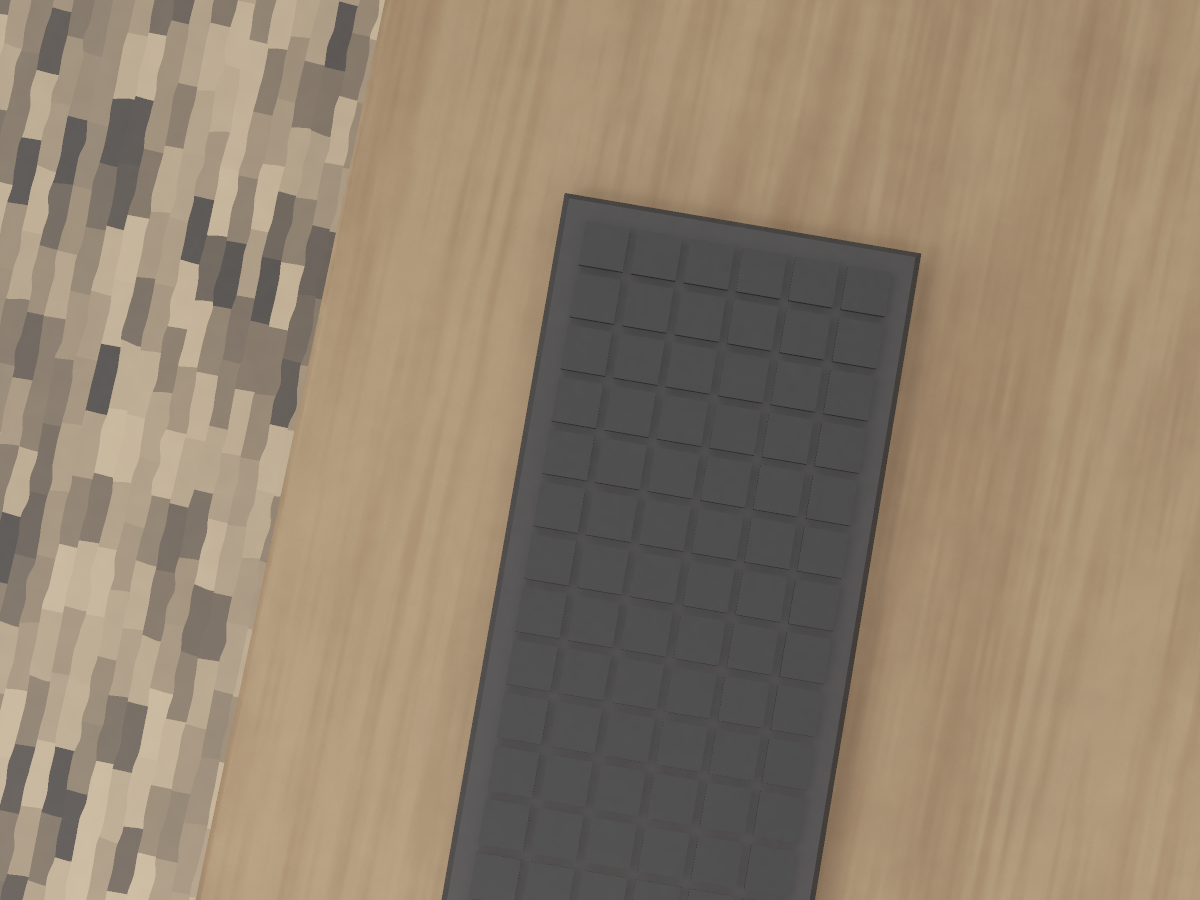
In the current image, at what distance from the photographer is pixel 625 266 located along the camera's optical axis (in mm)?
1345

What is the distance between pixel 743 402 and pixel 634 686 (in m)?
0.109

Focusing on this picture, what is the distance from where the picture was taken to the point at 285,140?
7.509ft

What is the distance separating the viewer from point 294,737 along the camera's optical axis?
134.2 centimetres

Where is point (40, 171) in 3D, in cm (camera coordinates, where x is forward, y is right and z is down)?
(228.6, -34.1, -17.0)

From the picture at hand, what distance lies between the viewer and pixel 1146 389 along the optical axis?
1355 millimetres

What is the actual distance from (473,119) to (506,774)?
9.39 inches

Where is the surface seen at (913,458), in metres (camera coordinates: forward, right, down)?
(1.353, 0.113, 0.003)

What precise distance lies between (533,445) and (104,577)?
96.7 centimetres

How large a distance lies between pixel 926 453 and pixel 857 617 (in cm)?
6.7

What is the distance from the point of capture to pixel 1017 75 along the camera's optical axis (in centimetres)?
136.7

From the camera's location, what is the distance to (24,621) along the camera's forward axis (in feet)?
7.413

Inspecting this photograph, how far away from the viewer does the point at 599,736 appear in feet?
4.359

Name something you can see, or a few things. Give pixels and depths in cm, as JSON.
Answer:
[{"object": "keyboard", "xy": [682, 562], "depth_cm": 133.5}]

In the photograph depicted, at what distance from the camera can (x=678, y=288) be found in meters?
1.344
